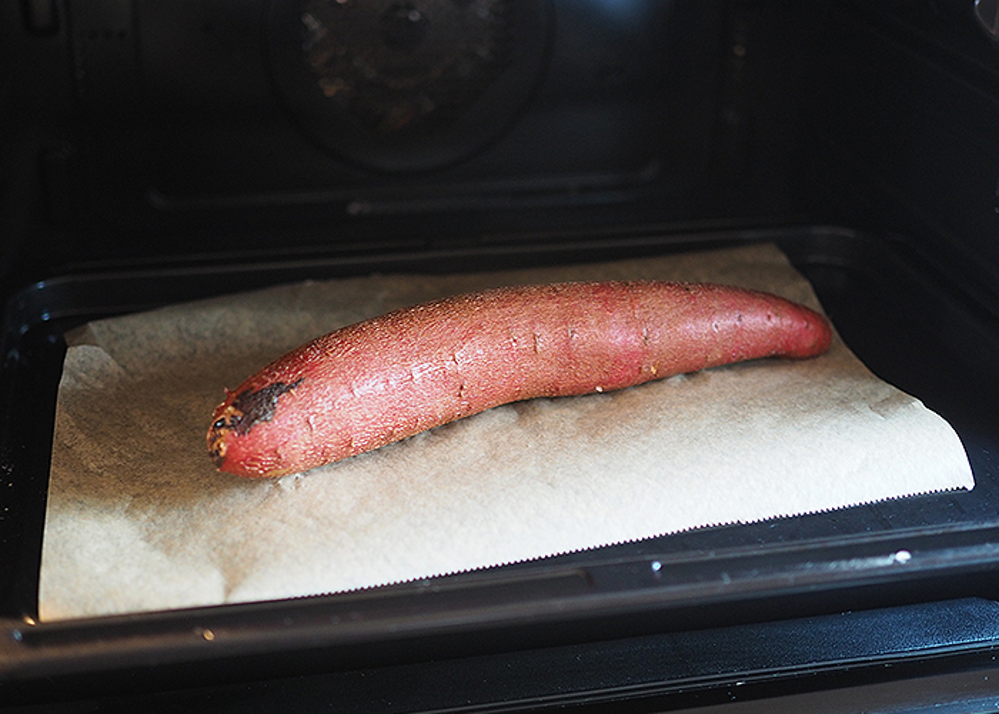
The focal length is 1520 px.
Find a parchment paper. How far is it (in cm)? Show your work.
Pixel: (440, 474)
Edge pixels: (54, 481), (946, 424)
Apparent size = sqrt((946 - 54)**2 + (481 - 424)**2) = 894 px
Actual size ~ 33.2 cm
Distance from the camera = focal length * actual size / apparent size = 1520 * 33.2 / 894 = 56.4 cm
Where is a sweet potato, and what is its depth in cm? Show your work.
Pixel: (491, 363)
Edge pixels: (213, 419), (821, 316)
Apparent size = sqrt((821 - 213)**2 + (419 - 316)**2) = 617 px
Actual size ~ 24.0 cm
Distance from the camera = focal length * actual size / apparent size = 1520 * 24.0 / 617 = 59.1 cm
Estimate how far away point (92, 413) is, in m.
0.595
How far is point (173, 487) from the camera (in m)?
0.558
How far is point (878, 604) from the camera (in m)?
0.553
